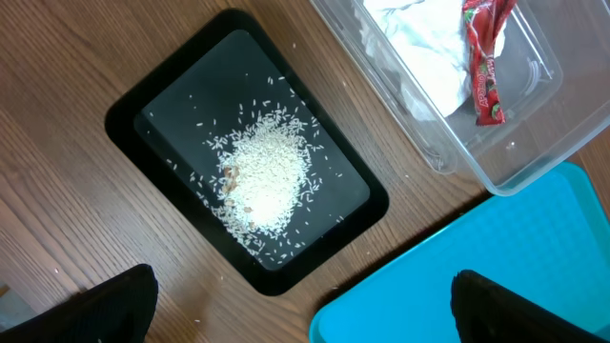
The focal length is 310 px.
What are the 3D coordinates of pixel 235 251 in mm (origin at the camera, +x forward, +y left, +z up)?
(385, 89, -97)

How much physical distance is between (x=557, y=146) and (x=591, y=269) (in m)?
0.195

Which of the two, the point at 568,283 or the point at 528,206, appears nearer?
the point at 528,206

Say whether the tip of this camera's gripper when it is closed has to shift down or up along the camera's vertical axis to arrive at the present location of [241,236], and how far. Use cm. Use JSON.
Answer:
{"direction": "down", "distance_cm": 4.5}

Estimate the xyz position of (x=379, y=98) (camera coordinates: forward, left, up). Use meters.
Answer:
(0.361, -0.085, 0.087)

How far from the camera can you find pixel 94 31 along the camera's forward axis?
323 mm

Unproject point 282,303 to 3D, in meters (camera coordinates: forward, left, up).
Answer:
(0.406, 0.032, -0.172)

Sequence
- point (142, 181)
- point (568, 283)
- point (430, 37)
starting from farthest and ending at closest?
point (568, 283) → point (142, 181) → point (430, 37)

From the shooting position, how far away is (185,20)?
328mm

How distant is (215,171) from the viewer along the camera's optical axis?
364mm

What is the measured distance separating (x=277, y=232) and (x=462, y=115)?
26.6 cm

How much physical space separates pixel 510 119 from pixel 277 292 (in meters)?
0.362

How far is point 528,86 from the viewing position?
36.9 cm

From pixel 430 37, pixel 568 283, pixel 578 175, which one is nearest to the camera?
pixel 430 37

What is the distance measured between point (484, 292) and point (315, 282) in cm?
34.5

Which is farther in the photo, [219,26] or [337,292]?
[337,292]

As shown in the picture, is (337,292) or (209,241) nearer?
(209,241)

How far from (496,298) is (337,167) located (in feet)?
0.986

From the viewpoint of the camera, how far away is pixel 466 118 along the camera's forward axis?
37.2 centimetres

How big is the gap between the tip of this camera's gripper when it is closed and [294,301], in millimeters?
341

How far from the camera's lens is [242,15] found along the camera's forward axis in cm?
33.0

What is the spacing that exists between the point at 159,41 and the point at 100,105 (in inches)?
3.81

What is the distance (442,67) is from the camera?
1.083 feet

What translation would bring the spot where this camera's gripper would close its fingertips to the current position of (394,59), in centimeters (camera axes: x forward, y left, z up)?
(20.6, -8.6, 14.4)

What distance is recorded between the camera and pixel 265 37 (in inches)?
13.25

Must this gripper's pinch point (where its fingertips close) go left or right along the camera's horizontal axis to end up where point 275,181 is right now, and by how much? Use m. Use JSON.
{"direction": "left", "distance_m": 0.036}

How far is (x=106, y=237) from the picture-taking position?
14.58 inches
